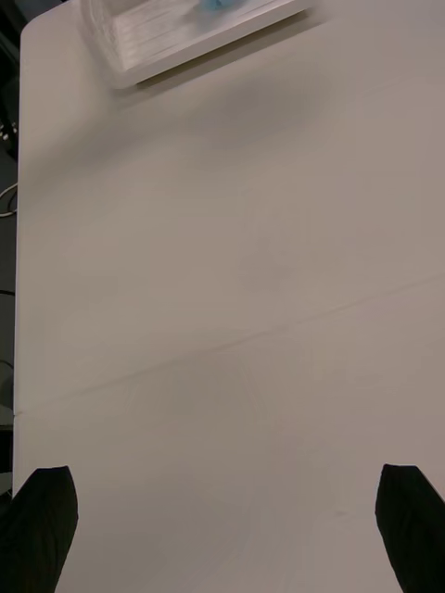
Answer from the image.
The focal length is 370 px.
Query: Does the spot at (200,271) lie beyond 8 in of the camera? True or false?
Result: true
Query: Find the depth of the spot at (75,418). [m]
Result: ~0.411 m
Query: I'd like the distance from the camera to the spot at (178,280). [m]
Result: ~0.446 m
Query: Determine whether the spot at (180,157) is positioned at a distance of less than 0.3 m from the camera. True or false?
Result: false
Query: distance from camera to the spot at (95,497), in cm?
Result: ~37.1 cm
